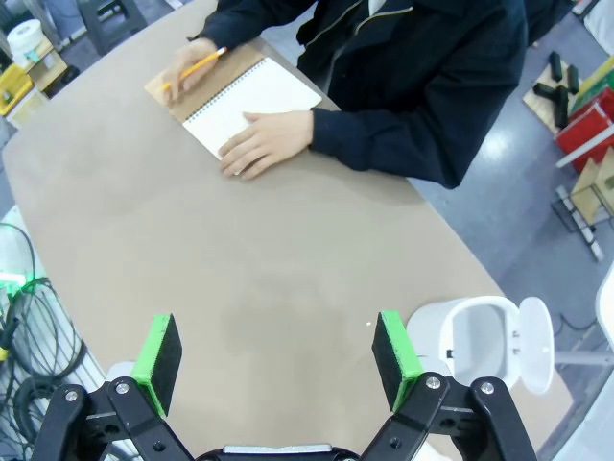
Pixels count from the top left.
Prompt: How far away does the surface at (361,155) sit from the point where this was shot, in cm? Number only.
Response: 53.0

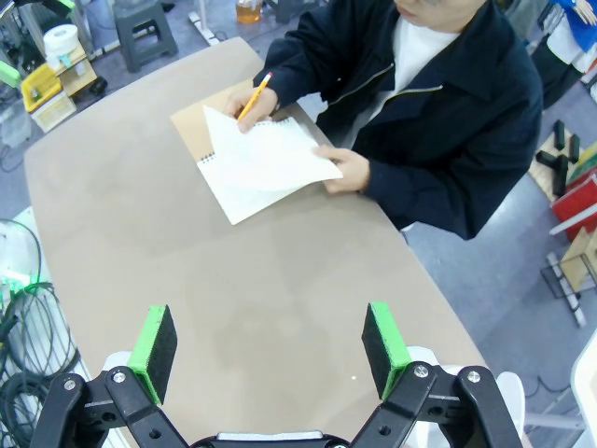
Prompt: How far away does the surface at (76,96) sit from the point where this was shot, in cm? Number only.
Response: 160.4

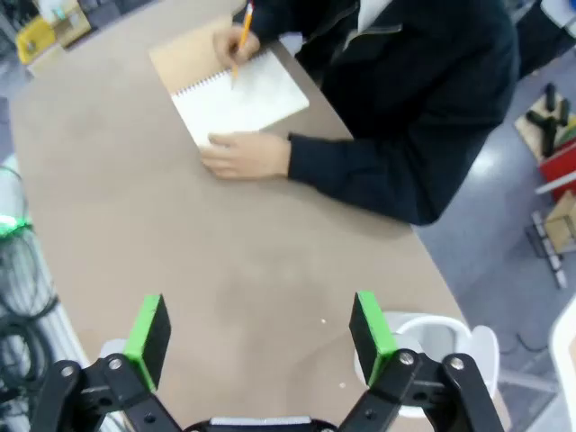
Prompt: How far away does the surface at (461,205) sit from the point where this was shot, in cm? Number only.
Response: 152.2

